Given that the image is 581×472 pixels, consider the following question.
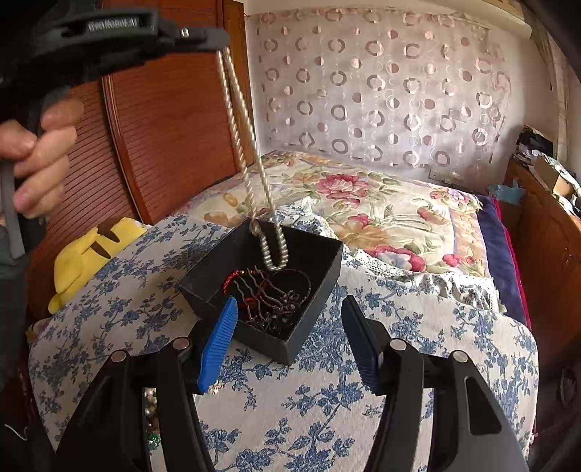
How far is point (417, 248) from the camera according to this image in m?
0.681

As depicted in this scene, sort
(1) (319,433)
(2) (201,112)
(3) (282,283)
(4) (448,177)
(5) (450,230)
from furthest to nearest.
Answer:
(4) (448,177) > (2) (201,112) > (5) (450,230) > (3) (282,283) > (1) (319,433)

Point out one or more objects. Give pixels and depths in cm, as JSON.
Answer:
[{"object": "black box", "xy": [312, 254], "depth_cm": 24.8}]

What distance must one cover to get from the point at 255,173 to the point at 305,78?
1.210 meters

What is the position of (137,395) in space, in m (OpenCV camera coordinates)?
(-0.052, 0.051, 0.050)

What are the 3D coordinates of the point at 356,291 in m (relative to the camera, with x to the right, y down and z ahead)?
(0.076, 0.054, 0.245)

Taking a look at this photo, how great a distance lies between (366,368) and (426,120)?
6.444 ft

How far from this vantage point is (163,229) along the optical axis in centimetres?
38.2

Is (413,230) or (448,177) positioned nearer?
(413,230)

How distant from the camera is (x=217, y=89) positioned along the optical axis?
960 mm

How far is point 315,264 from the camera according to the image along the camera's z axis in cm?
25.0

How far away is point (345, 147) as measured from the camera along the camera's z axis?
1.839m

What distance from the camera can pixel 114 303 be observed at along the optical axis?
0.247 m

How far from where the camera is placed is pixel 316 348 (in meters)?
0.198

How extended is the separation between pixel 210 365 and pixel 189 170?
1131 mm

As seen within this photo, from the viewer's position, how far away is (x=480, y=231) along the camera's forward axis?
2.382 ft

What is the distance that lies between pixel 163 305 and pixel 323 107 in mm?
1988

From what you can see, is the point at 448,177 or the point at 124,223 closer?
the point at 124,223
